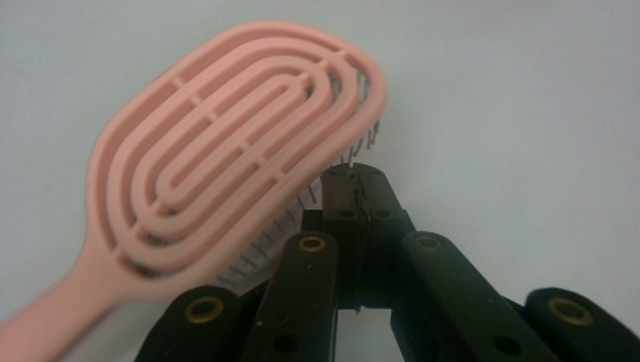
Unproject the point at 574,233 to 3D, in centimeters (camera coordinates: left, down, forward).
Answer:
(-9.6, 1.9, 12.2)

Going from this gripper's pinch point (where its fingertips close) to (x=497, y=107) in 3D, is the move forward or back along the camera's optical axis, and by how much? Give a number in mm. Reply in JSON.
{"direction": "forward", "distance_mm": 28}

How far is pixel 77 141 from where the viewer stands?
0.505ft

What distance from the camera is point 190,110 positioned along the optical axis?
127 millimetres

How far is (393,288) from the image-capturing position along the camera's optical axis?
0.079 m

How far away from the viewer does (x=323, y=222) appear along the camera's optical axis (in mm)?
79

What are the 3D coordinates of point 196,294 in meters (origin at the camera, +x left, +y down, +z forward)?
(0.023, 0.021, 0.061)

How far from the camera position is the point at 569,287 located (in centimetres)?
11.6

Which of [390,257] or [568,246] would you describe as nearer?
[390,257]

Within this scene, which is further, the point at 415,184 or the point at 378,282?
the point at 415,184

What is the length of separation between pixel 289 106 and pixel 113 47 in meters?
0.119

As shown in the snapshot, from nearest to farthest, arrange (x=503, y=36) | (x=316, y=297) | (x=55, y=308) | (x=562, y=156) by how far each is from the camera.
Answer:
(x=316, y=297) < (x=55, y=308) < (x=562, y=156) < (x=503, y=36)

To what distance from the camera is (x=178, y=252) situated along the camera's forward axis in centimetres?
10.1

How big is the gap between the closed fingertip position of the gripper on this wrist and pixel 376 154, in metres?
0.035

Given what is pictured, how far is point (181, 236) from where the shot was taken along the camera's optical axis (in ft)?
0.346

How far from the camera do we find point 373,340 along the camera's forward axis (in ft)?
0.379

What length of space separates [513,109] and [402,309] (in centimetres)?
11.2

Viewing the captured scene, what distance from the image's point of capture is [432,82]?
0.488 ft

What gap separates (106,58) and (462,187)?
18.6 cm

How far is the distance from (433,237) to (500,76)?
0.357ft

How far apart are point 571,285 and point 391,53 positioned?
0.120m

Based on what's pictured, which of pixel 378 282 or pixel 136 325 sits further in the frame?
pixel 136 325

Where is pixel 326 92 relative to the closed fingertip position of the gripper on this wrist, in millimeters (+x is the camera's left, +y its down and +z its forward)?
(7, -40, 5)

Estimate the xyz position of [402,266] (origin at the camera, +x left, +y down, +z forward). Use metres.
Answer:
(-0.018, 0.019, 0.073)

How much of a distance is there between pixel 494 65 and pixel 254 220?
0.423 ft

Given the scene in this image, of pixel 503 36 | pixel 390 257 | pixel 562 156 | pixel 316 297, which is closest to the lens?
pixel 316 297

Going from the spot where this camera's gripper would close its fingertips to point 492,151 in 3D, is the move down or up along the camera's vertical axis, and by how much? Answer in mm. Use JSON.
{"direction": "up", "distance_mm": 20}
